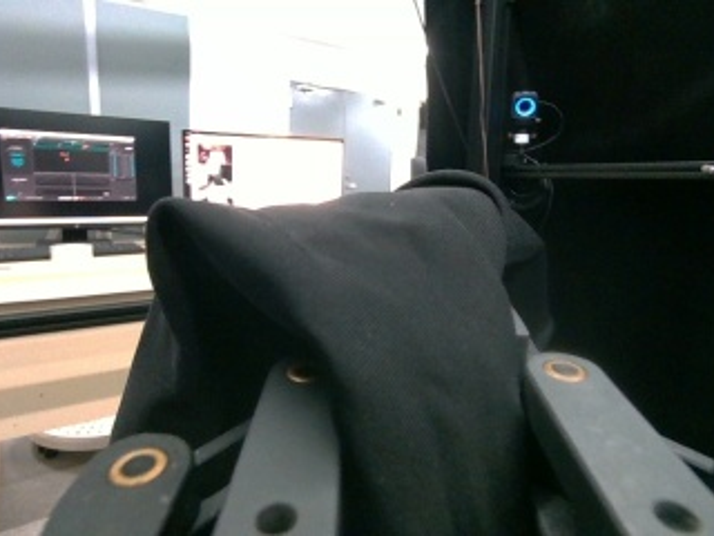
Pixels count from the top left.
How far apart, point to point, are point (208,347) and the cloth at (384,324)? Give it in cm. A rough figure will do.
roughly 4cm
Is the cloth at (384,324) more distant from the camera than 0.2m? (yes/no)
no
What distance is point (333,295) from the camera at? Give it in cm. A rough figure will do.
Roughly 8cm from the viewpoint.
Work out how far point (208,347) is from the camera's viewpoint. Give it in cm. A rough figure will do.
10cm or so.
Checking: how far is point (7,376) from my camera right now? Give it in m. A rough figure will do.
Around 1.17m.
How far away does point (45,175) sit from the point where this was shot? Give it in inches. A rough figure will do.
58in from the camera.
